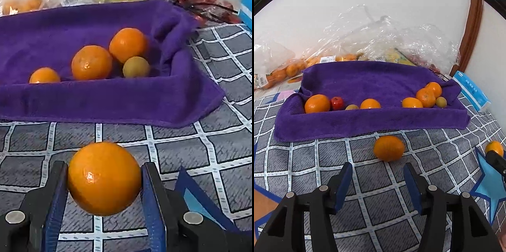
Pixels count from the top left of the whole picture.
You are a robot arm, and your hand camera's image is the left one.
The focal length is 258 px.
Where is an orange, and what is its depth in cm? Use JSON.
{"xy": [103, 178], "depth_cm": 10.4}
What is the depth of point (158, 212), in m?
0.08
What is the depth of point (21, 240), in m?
0.07
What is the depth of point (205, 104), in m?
0.21
